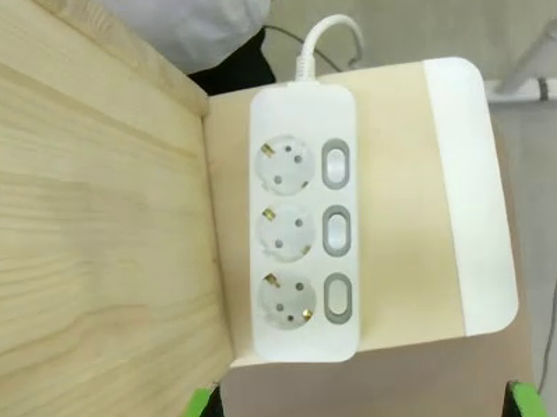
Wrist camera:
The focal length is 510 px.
**Question:** Need the power strip's length.
**Answer:** 0.178 meters

**Question:** open gripper how much for the power strip?
**Answer:** 0.068 meters

